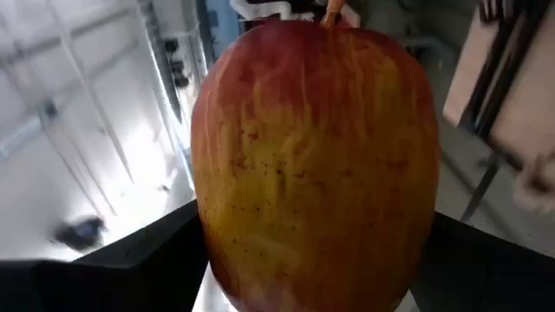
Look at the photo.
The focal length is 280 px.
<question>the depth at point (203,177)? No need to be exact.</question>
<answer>about 7 centimetres</answer>
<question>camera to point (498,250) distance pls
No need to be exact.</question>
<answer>about 6 centimetres</answer>
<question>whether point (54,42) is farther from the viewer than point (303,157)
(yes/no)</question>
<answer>yes</answer>
